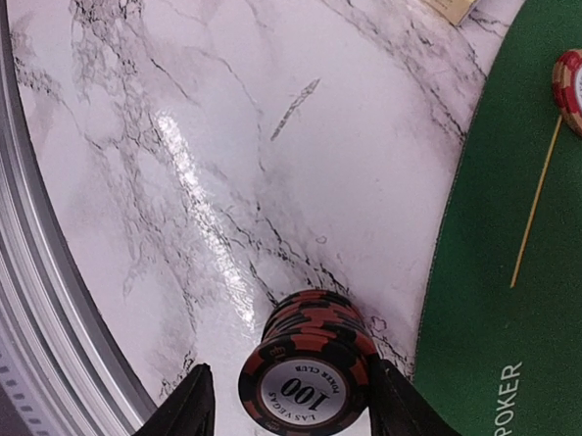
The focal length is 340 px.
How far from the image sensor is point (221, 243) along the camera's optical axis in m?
0.128

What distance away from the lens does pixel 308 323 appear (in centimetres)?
9.6

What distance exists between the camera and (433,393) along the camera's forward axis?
12.4cm

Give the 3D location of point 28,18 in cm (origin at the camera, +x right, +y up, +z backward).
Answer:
(-14.8, 11.2, -12.6)

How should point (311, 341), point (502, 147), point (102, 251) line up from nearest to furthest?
1. point (311, 341)
2. point (502, 147)
3. point (102, 251)

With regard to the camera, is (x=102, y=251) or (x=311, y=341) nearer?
(x=311, y=341)

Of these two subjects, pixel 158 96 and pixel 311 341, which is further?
pixel 158 96

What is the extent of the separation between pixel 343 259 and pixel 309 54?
7.7 cm

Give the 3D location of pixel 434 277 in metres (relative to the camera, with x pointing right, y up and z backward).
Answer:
(0.054, -0.023, -0.119)

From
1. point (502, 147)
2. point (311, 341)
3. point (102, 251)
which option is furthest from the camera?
point (102, 251)

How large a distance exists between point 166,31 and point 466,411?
0.700ft

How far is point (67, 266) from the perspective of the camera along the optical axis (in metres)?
0.139

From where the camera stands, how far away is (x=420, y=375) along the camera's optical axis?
12.4 cm

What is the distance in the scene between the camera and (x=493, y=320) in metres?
0.118

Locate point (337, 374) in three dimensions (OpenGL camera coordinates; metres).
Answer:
(0.013, -0.043, -0.086)

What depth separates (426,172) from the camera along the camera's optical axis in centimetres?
11.7

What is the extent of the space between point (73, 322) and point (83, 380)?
0.121ft

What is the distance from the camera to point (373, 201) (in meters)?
0.120

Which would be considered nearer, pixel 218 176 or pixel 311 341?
pixel 311 341

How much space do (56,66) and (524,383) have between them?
273mm

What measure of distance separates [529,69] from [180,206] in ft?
0.502

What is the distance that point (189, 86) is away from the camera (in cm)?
12.2

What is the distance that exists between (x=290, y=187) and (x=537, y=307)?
117 millimetres
